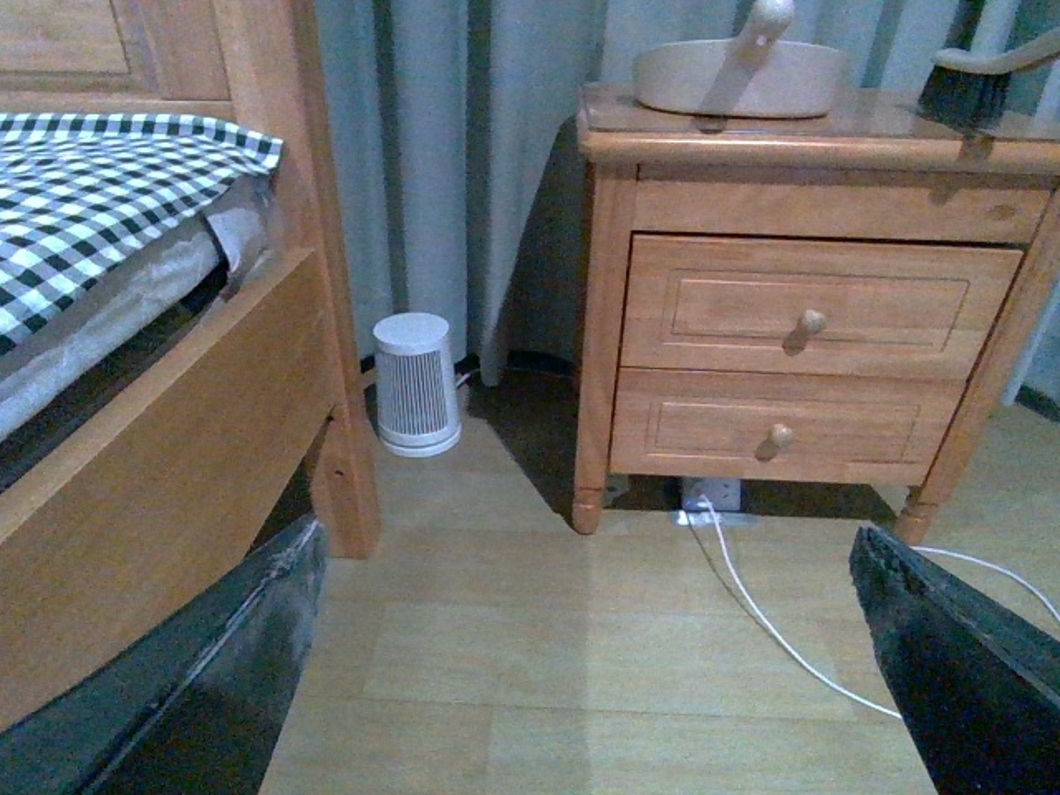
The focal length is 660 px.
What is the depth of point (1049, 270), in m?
0.654
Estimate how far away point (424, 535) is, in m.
0.892
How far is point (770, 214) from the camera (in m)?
0.640
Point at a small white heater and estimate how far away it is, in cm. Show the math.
Location: (414, 383)
Opposite edges: (414, 311), (420, 455)
Size in the image = √((420 - 414)² + (455 - 311)²) = 144 px
Real size ≈ 22.6 cm
Depth = focal length × real size / size in the image = 660 × 22.6 / 144 = 103.6 cm
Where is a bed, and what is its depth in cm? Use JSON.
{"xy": [101, 197], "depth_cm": 38.1}
